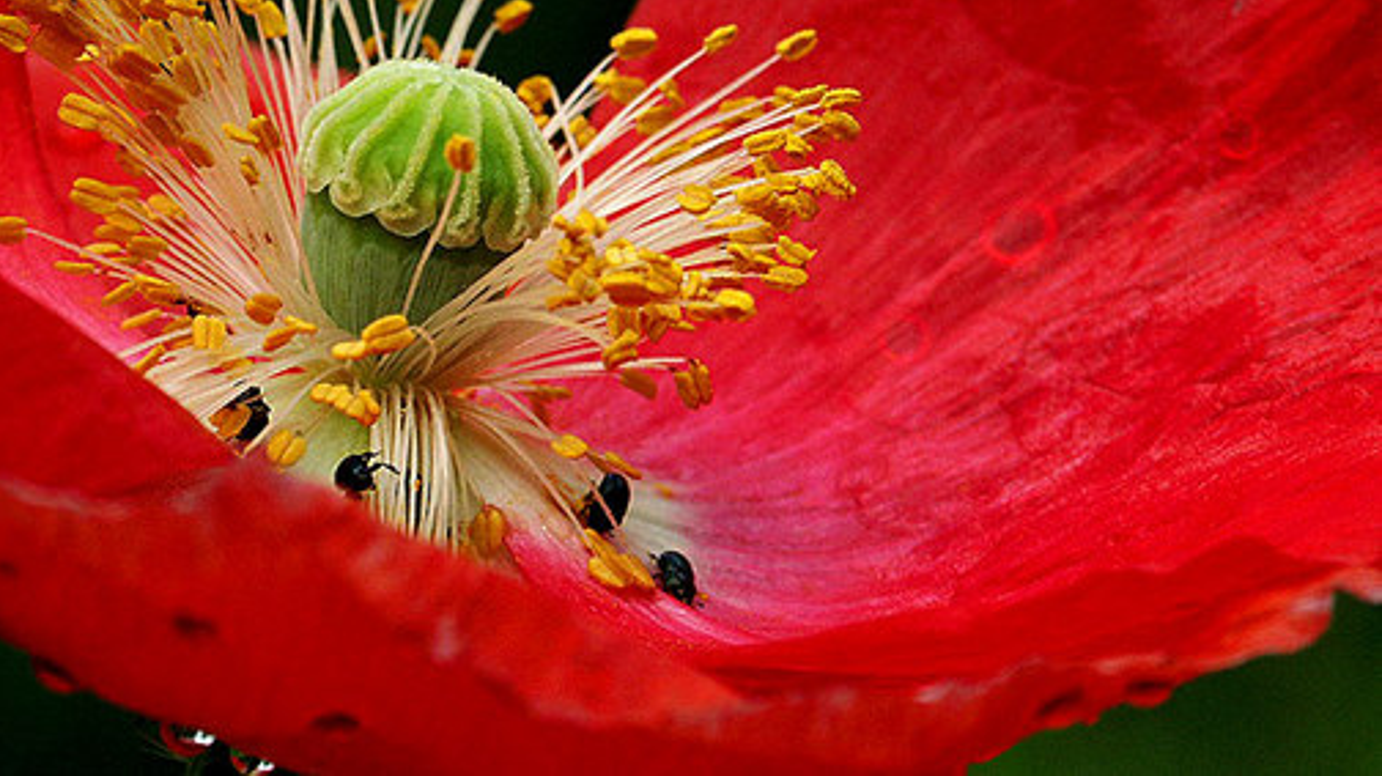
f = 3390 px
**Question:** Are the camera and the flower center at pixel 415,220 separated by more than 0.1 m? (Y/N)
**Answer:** Y

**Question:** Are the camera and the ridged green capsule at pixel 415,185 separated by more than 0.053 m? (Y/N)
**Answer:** Y

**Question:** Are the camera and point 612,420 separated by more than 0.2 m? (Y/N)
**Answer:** N

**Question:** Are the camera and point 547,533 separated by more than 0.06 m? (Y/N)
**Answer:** Y

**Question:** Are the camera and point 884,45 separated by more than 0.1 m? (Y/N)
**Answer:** Y

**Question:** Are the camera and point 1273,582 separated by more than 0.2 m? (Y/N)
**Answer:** N

